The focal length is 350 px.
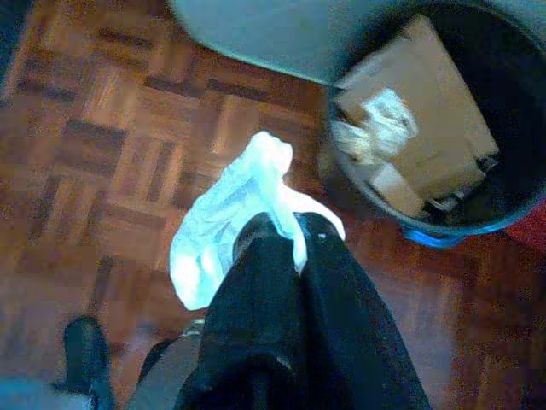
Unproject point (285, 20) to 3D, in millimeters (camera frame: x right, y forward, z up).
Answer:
(18, 531, 276)

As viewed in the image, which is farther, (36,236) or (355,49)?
(36,236)

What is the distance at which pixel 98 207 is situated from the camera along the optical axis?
26.37 inches

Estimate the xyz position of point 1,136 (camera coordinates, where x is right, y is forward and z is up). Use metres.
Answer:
(-0.537, 0.680, 0.127)

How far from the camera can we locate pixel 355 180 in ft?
1.362

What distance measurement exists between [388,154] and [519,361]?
50.0cm

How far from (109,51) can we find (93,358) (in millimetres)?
581

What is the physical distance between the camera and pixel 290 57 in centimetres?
64.2

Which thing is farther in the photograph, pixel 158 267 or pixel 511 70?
pixel 158 267

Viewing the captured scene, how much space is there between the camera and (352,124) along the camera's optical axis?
55.4cm

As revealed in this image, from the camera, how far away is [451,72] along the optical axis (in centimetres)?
48.2

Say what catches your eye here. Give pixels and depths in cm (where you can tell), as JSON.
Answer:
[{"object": "dark round bin", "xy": [478, 213]}, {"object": "crumpled white plastic bag", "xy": [225, 217]}, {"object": "parquet floor", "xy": [101, 128], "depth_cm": 68.8}]

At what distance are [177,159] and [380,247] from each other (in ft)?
1.439

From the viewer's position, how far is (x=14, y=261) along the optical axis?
2.141 ft

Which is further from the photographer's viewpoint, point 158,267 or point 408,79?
point 158,267

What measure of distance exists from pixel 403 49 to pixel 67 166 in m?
0.634

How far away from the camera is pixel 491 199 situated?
472 millimetres

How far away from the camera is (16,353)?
2.081ft
